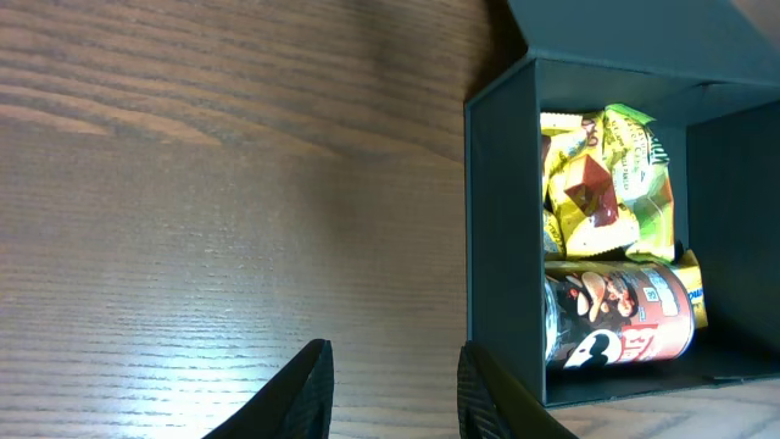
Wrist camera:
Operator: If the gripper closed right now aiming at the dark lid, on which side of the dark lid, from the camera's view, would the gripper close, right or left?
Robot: left
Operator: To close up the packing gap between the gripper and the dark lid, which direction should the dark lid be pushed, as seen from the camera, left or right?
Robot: left
